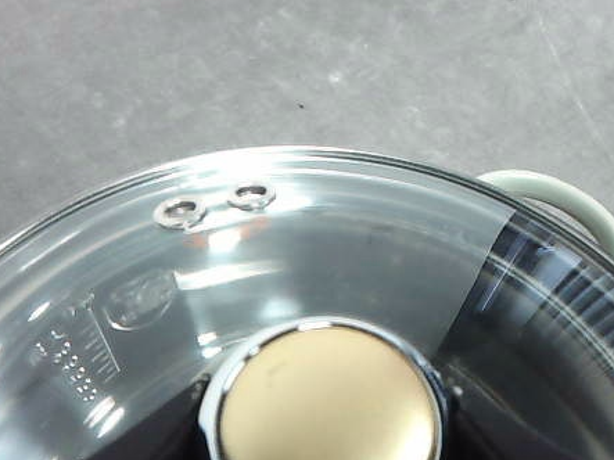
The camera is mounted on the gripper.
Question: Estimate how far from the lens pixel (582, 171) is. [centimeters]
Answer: Maybe 41.1cm.

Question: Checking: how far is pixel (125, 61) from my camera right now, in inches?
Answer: Estimated at 18.3in.

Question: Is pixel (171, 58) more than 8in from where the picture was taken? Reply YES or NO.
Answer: YES

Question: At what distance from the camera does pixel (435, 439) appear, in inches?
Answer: Roughly 3.9in.

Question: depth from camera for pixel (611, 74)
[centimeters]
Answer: 47.2cm.

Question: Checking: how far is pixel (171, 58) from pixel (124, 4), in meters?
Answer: Just about 0.077m.

